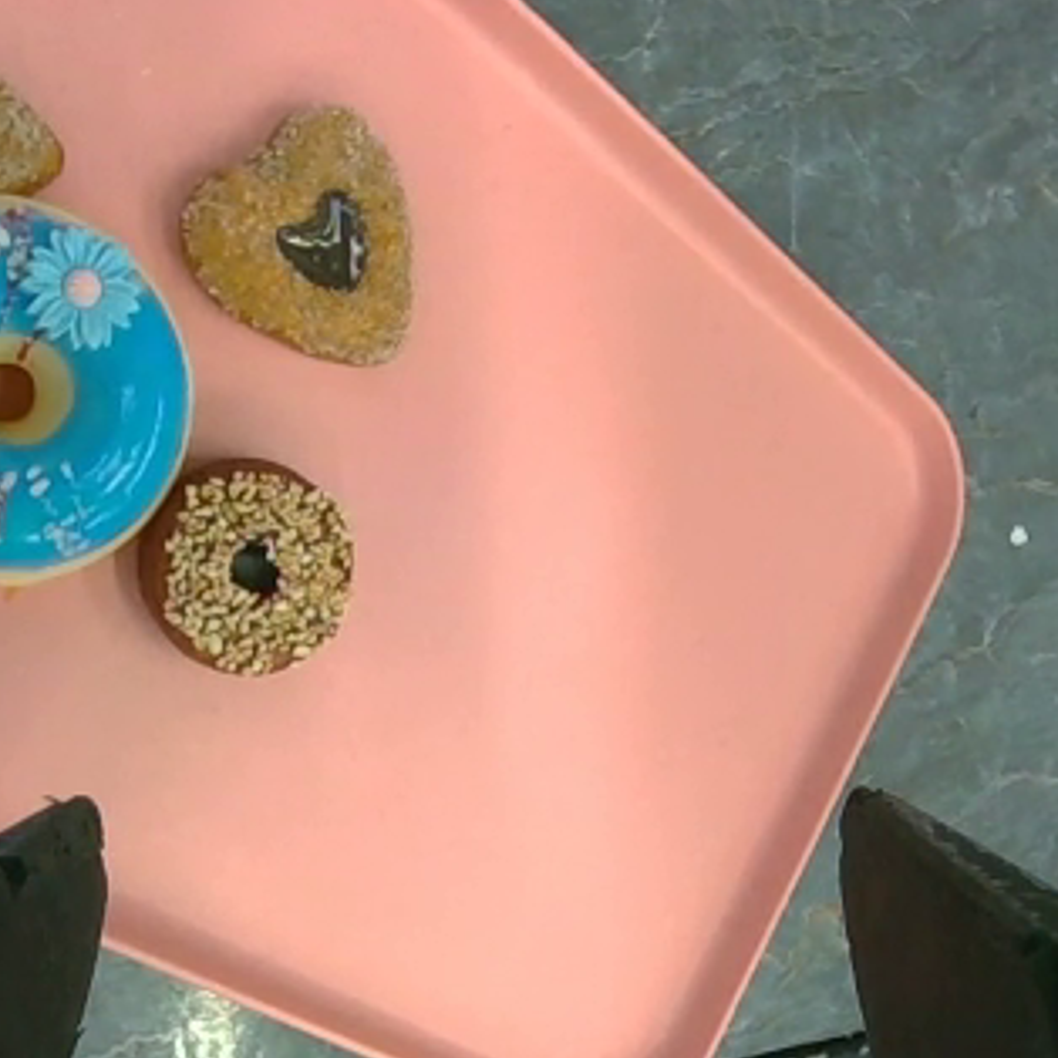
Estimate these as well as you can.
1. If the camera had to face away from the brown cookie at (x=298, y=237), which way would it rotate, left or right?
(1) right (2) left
(1) right
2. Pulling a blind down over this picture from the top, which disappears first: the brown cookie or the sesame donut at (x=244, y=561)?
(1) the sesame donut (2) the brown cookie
(2) the brown cookie
